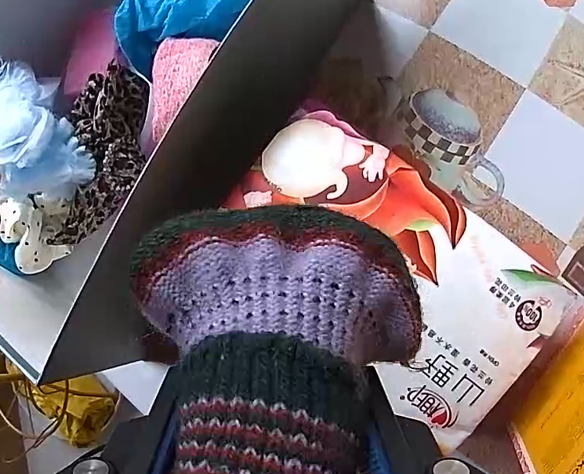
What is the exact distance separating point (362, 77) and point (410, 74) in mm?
29

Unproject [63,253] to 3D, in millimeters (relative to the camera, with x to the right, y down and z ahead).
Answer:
(-152, 10, 297)

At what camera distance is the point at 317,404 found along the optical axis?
82 mm

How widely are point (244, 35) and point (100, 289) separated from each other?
0.435 feet

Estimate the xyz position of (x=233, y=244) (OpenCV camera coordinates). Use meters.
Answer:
(-0.012, 0.001, 0.101)

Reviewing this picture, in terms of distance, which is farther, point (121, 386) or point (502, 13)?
point (121, 386)

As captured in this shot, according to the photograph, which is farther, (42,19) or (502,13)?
(42,19)

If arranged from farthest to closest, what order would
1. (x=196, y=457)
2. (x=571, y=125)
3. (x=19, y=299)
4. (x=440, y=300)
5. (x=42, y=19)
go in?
1. (x=42, y=19)
2. (x=19, y=299)
3. (x=571, y=125)
4. (x=440, y=300)
5. (x=196, y=457)

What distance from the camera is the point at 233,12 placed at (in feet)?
0.859

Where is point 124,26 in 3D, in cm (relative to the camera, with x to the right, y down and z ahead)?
(-10.3, -13.3, 26.9)

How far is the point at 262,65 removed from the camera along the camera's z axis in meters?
0.225

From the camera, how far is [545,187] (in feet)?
0.784

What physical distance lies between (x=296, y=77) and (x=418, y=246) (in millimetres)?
128

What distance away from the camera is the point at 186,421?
0.274ft

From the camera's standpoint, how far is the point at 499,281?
0.606 ft

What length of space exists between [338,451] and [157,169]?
15.5 cm

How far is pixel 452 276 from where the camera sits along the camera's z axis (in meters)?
0.189

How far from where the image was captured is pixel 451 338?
0.612 feet

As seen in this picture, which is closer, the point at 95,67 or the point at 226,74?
the point at 226,74

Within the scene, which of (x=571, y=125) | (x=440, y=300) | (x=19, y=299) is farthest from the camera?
(x=19, y=299)

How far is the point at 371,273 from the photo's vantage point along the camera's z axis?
0.102 m

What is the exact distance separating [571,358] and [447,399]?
0.214ft

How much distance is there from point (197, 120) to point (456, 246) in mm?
123
